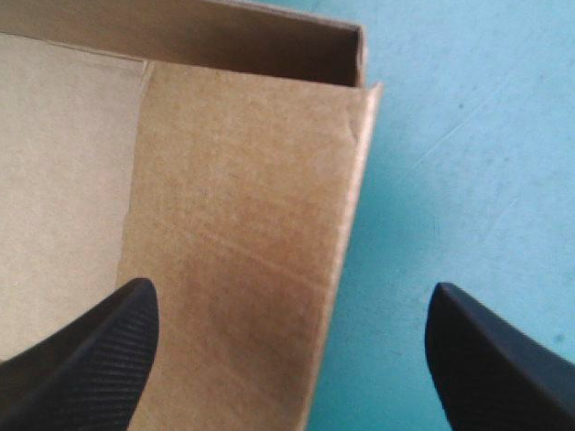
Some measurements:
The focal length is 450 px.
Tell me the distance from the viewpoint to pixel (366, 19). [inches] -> Pixel (366, 19) is at a depth of 7.9 inches.
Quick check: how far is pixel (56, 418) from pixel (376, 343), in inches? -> The Euclidean distance from pixel (56, 418) to pixel (376, 343) measures 7.0 inches.
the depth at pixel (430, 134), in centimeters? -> In this image, the depth of pixel (430, 134) is roughly 20.5 centimeters.
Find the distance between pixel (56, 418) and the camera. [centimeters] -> The distance from the camera to pixel (56, 418) is 7.4 centimeters.
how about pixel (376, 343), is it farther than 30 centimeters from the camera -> no
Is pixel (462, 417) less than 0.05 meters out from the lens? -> no
